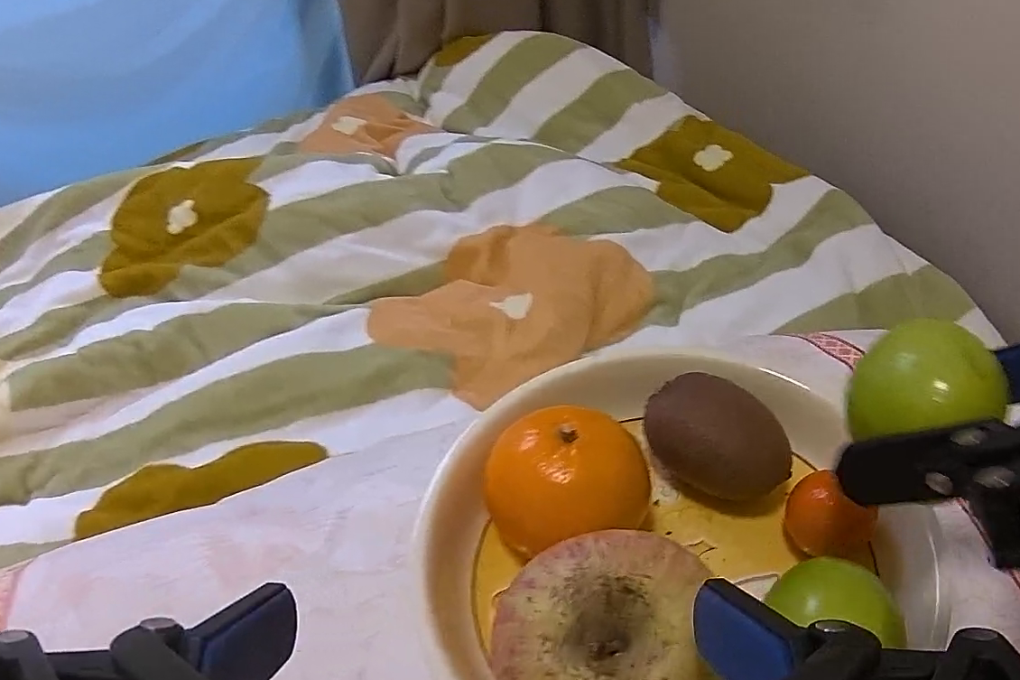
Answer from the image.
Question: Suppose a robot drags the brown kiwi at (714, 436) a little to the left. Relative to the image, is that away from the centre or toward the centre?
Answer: toward the centre

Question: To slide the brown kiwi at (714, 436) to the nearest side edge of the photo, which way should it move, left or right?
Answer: right

